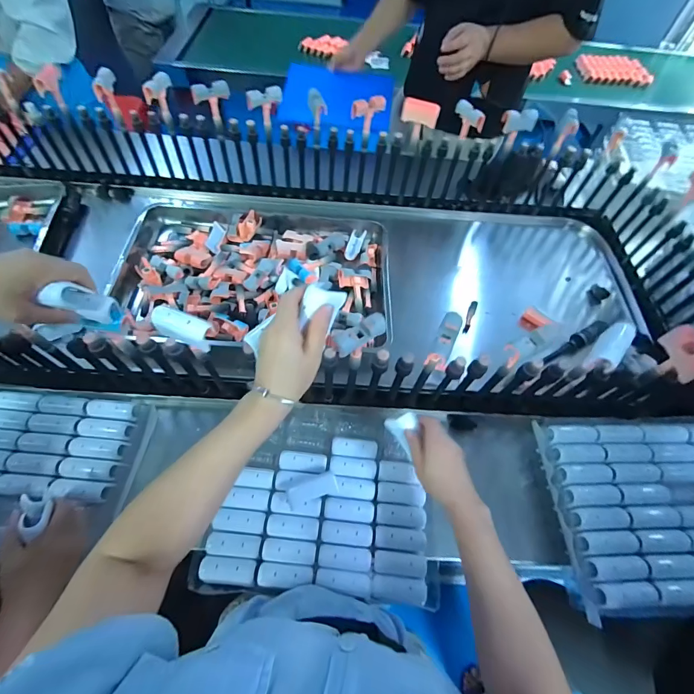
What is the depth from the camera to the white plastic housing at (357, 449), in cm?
59.9
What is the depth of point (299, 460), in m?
0.573
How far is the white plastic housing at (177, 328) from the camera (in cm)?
45.1
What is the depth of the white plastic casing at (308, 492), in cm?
54.5
